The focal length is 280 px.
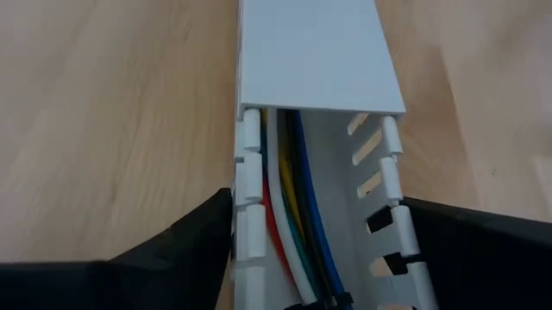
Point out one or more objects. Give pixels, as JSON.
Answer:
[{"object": "cables", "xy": [297, 207]}]

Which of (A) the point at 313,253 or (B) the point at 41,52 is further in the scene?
(B) the point at 41,52

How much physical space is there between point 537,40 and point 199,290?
0.972 ft

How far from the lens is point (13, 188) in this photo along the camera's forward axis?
11.1 centimetres

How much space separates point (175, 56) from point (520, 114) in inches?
8.52

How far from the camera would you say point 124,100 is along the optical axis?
0.136m

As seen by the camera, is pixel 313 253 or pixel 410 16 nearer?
pixel 313 253

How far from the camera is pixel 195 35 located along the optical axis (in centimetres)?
16.1

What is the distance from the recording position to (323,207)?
0.121 metres

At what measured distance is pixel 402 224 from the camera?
0.271 feet

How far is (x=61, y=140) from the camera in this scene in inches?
4.80

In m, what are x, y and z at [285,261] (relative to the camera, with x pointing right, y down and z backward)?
(0.003, 0.039, -0.105)

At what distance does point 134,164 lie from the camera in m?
0.123

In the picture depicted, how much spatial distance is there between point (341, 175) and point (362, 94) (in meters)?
0.046

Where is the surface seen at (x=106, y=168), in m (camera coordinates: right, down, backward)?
(-0.074, 0.005, -0.120)

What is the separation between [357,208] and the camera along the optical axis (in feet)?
0.366

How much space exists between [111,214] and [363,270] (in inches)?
4.05

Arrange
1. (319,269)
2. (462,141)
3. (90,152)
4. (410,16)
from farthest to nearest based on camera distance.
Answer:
(410,16) → (462,141) → (90,152) → (319,269)
